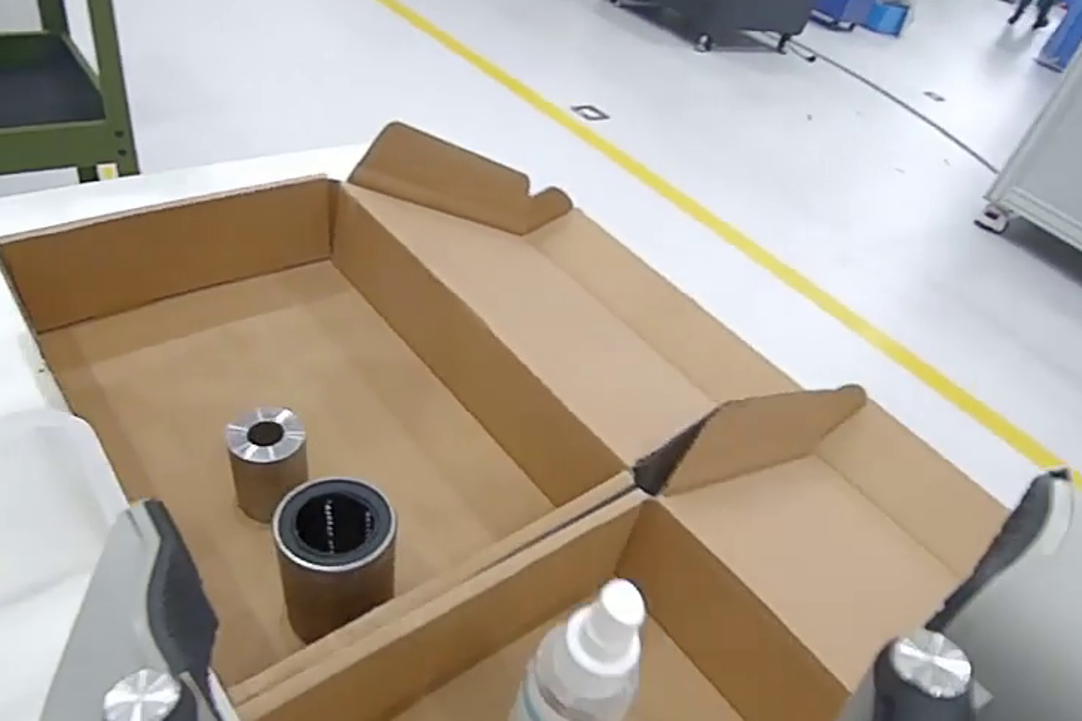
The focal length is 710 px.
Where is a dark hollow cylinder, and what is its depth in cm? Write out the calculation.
Pixel: (338, 561)
Endpoints: (280, 566), (394, 547)
Apparent size = √((394 - 280)² + (566 - 547)²) = 116 px
Physical size ≈ 4.6 cm
Distance from the camera = focal length · physical size / apparent size = 710 · 4.6 / 116 = 28.2 cm
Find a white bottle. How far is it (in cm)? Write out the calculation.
Pixel: (569, 696)
Endpoints: (531, 658), (625, 718)
Apparent size = √((625 - 531)² + (718 - 658)²) = 112 px
Physical size ≈ 4.1 cm
Distance from the camera = focal length · physical size / apparent size = 710 · 4.1 / 112 = 26.0 cm
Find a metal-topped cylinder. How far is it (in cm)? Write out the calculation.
Pixel: (265, 461)
Endpoints: (230, 472), (306, 460)
Apparent size = √((306 - 230)² + (472 - 460)²) = 77 px
Physical size ≈ 3.7 cm
Distance from the camera = focal length · physical size / apparent size = 710 · 3.7 / 77 = 34.1 cm
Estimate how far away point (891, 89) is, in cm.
332.0
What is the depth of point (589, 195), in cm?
191.4
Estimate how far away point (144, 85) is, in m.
1.82
